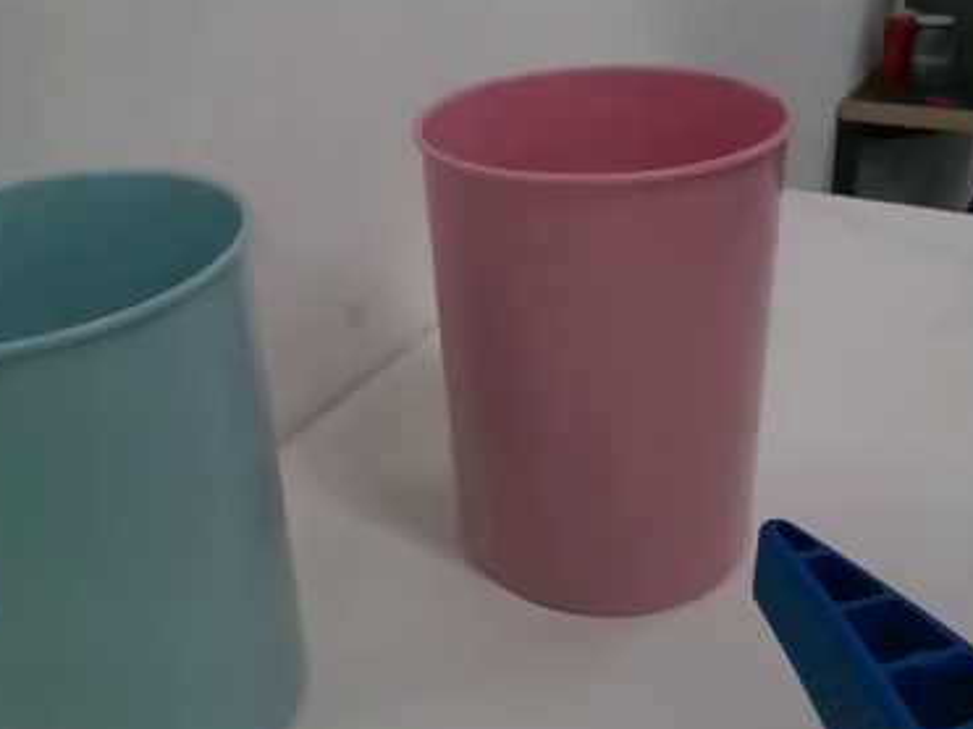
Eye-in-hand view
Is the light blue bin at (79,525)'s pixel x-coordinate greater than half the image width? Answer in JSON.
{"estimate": "no"}
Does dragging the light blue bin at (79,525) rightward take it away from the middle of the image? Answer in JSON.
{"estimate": "no"}
